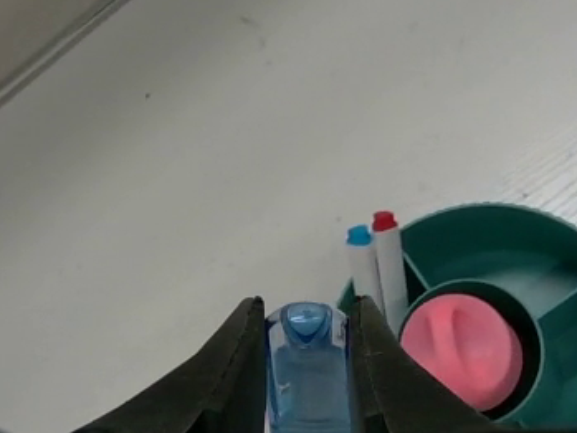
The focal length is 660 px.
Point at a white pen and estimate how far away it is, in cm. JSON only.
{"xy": [357, 240], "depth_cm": 31.0}
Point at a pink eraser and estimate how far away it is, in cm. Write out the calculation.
Pixel: (457, 337)
Endpoints: (421, 305), (515, 386)
Size in the image = sqrt((515 - 421)^2 + (386 - 305)^2) = 124 px
Actual size ≈ 4.6 cm
Distance from the camera = focal length * actual size / size in the image = 660 * 4.6 / 124 = 24.5 cm
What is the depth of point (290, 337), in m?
0.15
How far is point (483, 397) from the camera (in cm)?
23.2
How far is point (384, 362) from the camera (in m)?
0.10
